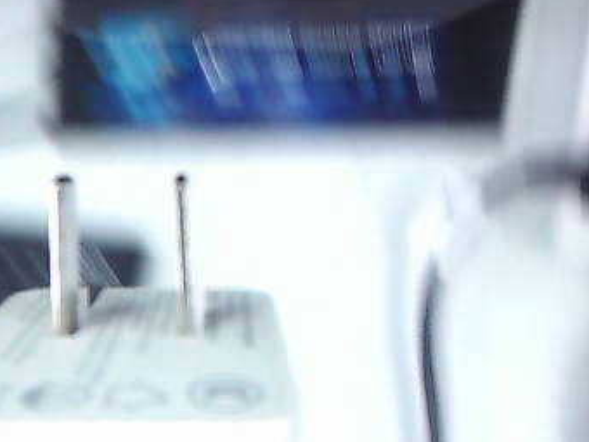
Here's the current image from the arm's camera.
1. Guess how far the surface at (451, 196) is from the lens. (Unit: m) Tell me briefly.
About 0.386 m from the camera.
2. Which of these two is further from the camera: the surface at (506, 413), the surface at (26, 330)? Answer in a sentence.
It's the surface at (506, 413).
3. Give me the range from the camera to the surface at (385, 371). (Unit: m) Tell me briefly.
Looks like 0.369 m.
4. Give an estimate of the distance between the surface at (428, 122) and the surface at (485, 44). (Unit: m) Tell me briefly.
Around 0.047 m, point to point.
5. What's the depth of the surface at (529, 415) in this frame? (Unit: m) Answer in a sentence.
The depth is 0.357 m.
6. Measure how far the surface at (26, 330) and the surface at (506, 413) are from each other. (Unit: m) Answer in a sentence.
They're about 0.305 m apart.
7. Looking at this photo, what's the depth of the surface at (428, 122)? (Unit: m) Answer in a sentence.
It's 0.395 m away.
